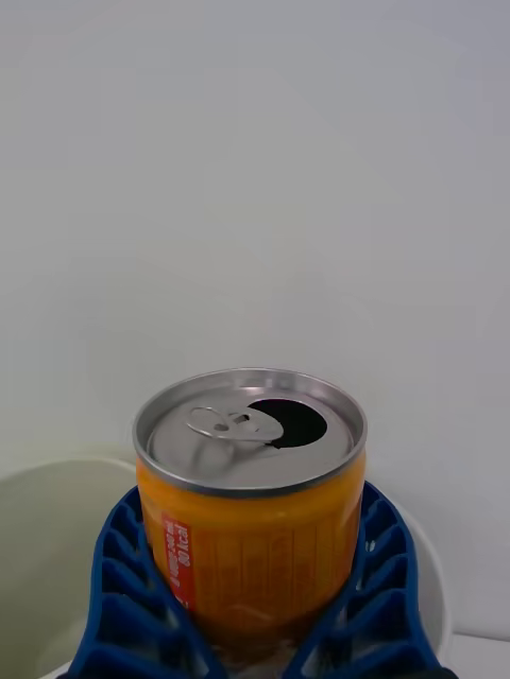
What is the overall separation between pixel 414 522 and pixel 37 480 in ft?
1.149

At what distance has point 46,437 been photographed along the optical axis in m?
0.418

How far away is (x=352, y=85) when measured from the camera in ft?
0.817

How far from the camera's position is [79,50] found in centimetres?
25.8

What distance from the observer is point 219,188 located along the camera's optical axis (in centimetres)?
28.6

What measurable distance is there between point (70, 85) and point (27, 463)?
1.192 feet

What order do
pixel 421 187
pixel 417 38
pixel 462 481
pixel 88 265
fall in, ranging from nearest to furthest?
pixel 417 38 → pixel 421 187 → pixel 88 265 → pixel 462 481

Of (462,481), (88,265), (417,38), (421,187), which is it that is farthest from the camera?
(462,481)

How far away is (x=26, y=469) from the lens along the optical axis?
40.1 centimetres

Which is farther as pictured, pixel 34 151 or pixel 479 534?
pixel 479 534

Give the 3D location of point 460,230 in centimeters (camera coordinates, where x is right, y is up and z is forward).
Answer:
(14.0, 7.5, 27.6)

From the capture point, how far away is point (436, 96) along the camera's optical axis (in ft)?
0.806

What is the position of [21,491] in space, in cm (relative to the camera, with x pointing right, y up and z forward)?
(-22.1, -14.4, 39.9)

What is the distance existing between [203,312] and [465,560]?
1.226 feet

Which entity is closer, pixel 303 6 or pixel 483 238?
pixel 303 6

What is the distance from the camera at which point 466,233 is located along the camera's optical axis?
0.277 metres

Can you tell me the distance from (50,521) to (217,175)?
370 mm

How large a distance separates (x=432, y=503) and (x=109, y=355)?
32.8 cm

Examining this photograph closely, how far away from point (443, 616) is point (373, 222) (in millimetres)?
271

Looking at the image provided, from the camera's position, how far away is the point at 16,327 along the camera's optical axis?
35.7cm

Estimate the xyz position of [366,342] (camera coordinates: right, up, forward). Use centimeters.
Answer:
(8.9, 0.0, 32.2)

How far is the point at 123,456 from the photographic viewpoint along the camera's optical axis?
0.420m

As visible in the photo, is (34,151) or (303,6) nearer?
(303,6)
